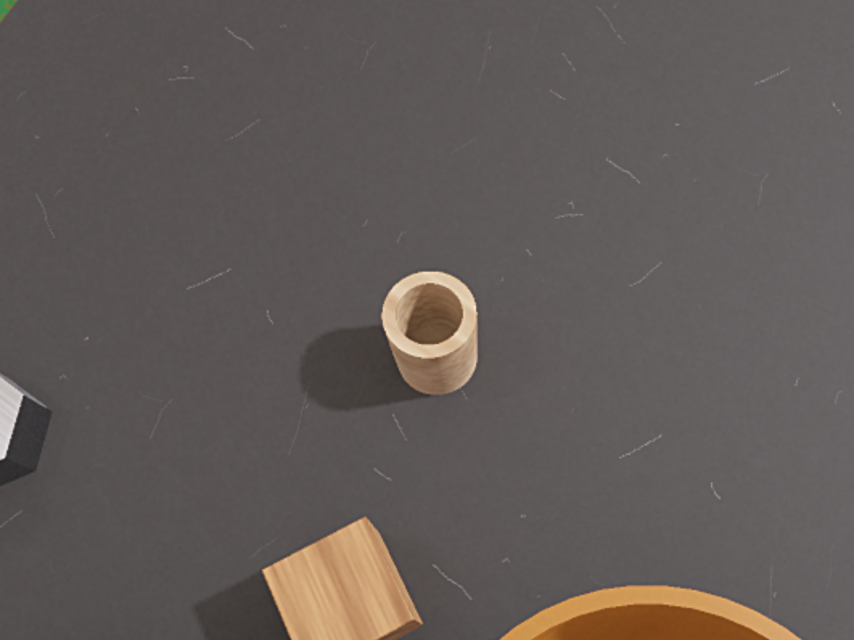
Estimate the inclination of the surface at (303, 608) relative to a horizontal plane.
about 0°
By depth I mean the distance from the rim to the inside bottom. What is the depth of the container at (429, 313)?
about 3.5 cm
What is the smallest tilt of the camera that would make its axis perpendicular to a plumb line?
about 66°
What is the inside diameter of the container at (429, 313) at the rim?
about 2.2 cm
